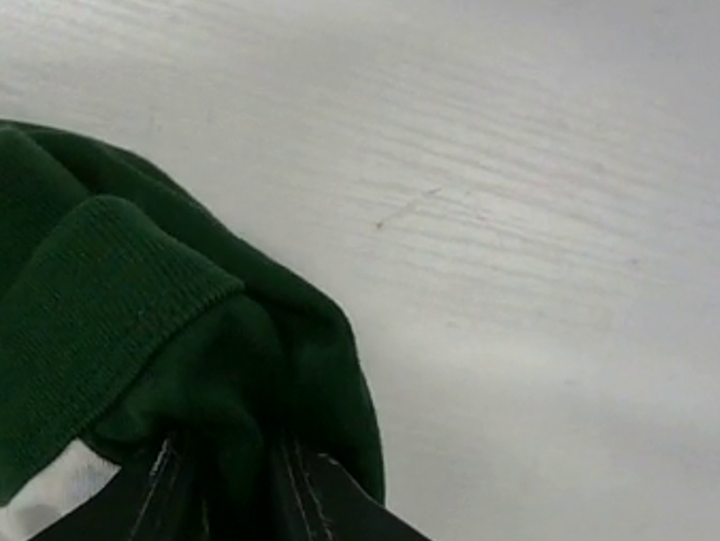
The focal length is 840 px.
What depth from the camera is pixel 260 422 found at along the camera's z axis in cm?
12.9

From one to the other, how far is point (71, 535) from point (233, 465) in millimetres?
38

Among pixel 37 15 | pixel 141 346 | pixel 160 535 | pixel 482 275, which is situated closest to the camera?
pixel 160 535

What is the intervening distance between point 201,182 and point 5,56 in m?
0.064

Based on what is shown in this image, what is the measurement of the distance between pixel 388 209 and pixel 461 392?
5.9cm

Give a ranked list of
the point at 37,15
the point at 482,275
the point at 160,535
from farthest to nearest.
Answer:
the point at 482,275, the point at 37,15, the point at 160,535

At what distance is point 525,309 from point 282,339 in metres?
0.135

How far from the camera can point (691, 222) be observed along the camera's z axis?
25.8 cm

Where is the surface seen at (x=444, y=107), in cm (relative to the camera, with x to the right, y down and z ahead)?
(2.2, -4.5, 24.3)

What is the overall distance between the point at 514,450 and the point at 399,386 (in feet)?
0.135

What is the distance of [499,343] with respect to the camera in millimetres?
255

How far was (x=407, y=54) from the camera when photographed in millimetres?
240

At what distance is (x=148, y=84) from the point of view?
231 mm

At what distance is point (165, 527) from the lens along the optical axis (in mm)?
96

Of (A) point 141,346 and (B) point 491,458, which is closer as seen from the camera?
(A) point 141,346

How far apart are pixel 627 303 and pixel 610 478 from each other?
0.054 metres

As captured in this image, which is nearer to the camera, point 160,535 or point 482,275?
point 160,535

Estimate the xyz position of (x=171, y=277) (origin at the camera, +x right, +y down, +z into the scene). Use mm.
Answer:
(-29, 1, 127)

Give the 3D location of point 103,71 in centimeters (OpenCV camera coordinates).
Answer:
(-7.1, -5.5, 22.9)

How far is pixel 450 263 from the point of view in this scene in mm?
250

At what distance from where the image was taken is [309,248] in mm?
243

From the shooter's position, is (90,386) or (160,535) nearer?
(160,535)

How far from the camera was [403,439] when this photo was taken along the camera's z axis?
25.5cm
